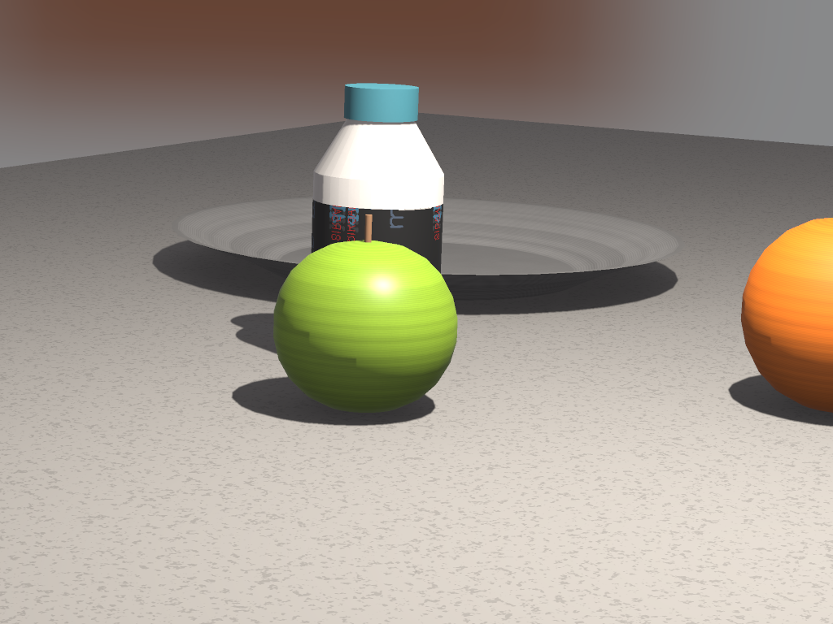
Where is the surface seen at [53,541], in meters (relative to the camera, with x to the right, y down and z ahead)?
(-0.104, 0.066, 0.553)

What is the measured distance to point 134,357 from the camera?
2.609 feet

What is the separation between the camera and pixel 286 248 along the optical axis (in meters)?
1.051

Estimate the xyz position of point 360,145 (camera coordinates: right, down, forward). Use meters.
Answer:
(-0.022, -0.066, 0.766)

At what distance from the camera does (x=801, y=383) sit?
720 millimetres

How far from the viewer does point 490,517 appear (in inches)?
23.32

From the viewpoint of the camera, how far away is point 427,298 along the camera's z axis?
69.4 cm

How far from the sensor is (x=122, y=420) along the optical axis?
0.692m

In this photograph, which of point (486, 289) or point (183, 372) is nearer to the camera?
point (183, 372)

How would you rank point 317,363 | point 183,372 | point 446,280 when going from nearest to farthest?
1. point 317,363
2. point 183,372
3. point 446,280

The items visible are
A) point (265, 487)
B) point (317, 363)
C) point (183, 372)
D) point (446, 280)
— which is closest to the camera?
point (265, 487)

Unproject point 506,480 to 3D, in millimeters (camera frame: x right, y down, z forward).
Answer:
(30, 55, 633)

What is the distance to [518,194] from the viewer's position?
4.436 ft

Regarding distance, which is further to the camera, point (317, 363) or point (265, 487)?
point (317, 363)

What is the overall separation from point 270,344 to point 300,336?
0.461ft

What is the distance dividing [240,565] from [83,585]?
4.5cm

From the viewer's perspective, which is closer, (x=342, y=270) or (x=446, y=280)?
(x=342, y=270)

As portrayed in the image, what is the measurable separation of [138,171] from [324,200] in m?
0.657

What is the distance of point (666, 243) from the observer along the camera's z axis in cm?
101.8

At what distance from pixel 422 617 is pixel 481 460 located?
0.518 feet

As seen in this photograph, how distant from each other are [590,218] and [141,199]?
320mm

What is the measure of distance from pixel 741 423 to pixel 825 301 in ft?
0.183

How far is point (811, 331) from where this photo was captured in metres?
0.708
